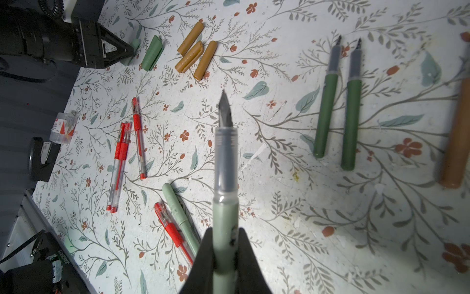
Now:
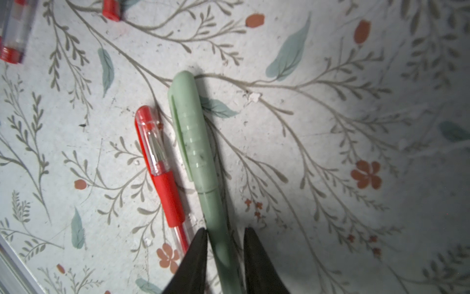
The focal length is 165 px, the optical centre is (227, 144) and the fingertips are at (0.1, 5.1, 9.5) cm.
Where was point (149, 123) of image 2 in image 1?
[159, 208]
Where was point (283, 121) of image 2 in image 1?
[201, 181]
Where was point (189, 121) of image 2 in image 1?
[169, 199]
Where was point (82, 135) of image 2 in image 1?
[139, 229]
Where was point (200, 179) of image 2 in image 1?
[179, 218]
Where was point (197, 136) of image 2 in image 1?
[172, 203]
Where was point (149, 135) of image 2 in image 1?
[160, 212]
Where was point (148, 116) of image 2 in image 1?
[158, 205]
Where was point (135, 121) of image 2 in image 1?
[155, 210]
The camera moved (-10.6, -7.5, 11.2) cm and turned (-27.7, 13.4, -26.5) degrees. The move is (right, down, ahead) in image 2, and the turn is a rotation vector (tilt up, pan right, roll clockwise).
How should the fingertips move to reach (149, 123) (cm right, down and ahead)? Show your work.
In image 1: (159, 208)
Lens distortion: small
Without the rotation = (159, 208) rotated by (27.7, -13.4, 26.5) degrees = (105, 80)
Disparity in x = 105 − 149 = -44 px
Pixels from centre = 105 − 227 = -122 px
Depth = (focal length × move right − pixels from centre × move ahead) ÷ disparity = (165 × (-10.6) − (-122) × 11.2) ÷ (-44) = (-1749 − (-1366.4)) ÷ (-44) = -382.6 ÷ (-44) = 8.7 cm
Right of the camera = (x − centre x) × depth ÷ focal length = (149 − 227) × 8.7 ÷ 165 = -4.1 cm
Down from the camera = (y − centre y) × depth ÷ focal length = (123 − 144) × 8.7 ÷ 165 = -1.1 cm
From the fingertips = (right, down, depth) − fingertips = (-4.1, -1.1, 8.7) − (0.1, 5.1, 9.5) = (-4.2, -6.2, -0.8) cm
Between the fingers? no
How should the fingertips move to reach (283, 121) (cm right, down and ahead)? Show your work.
In image 1: (201, 181)
Lens distortion: small
Without the rotation = (201, 181) rotated by (27.7, -13.4, 26.5) degrees = (162, 75)
Disparity in x = 162 − 283 = -121 px
Pixels from centre = 162 − 227 = -65 px
Depth = (focal length × move right − pixels from centre × move ahead) ÷ disparity = (165 × (-10.6) − (-65) × 11.2) ÷ (-121) = (-1749 − (-728)) ÷ (-121) = -1021 ÷ (-121) = 8.4 cm
Right of the camera = (x − centre x) × depth ÷ focal length = (283 − 227) × 8.4 ÷ 165 = 2.9 cm
Down from the camera = (y − centre y) × depth ÷ focal length = (121 − 144) × 8.4 ÷ 165 = -1.2 cm
From the fingertips = (right, down, depth) − fingertips = (2.9, -1.2, 8.4) − (0.1, 5.1, 9.5) = (2.8, -6.3, -1.1) cm
Between the fingers? no
